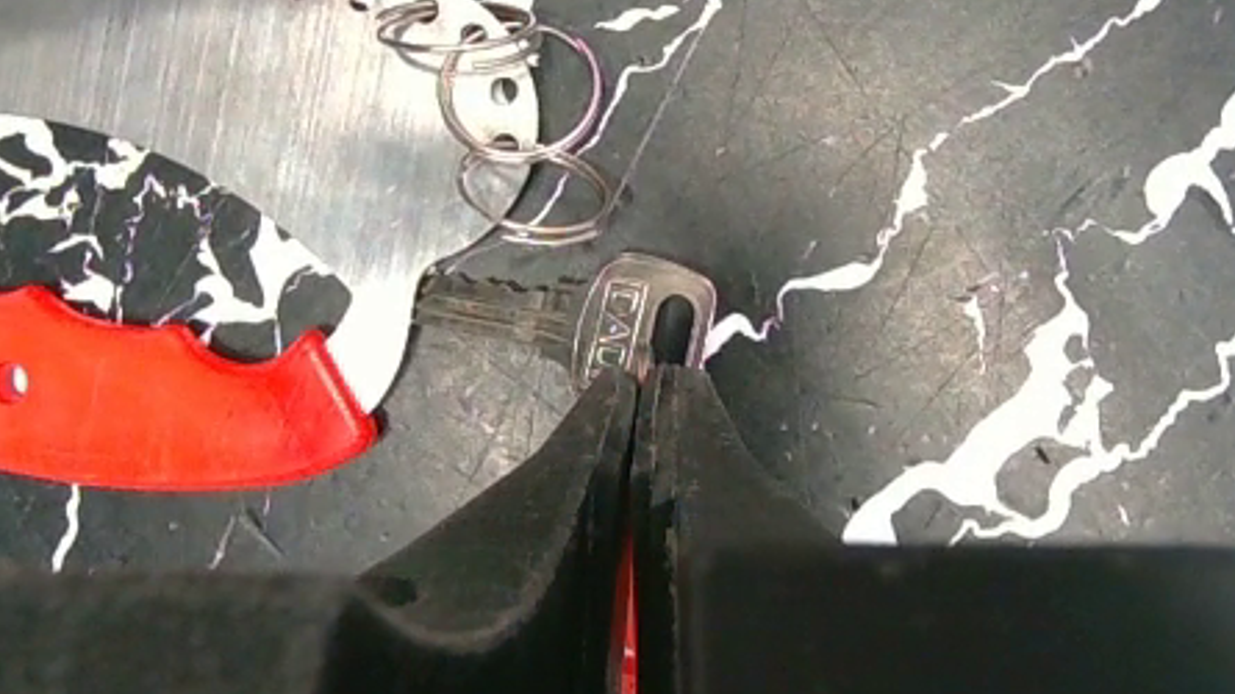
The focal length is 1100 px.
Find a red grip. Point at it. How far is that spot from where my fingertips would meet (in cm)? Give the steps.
Where the fingertips would meet: pixel (642, 386), depth ≈ 14.9 cm
Red grip: pixel (18, 384), depth ≈ 17.4 cm
Ahead = object depth - fingertip depth = 17.4 - 14.9 = 2.5 cm
Right of the fingertips ≈ -10.2 cm
Down from the fingertips ≈ 0.3 cm
Total distance = √(ahead² + right² + down²) = √(2.5² + (-10.2)² + 0.3²) = 10.5 cm
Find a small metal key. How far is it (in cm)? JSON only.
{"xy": [648, 309], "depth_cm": 16.6}
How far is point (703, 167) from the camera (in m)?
0.167
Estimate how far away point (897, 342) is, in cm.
16.5
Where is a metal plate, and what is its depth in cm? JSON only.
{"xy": [265, 87], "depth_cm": 17.0}
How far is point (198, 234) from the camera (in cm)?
17.3
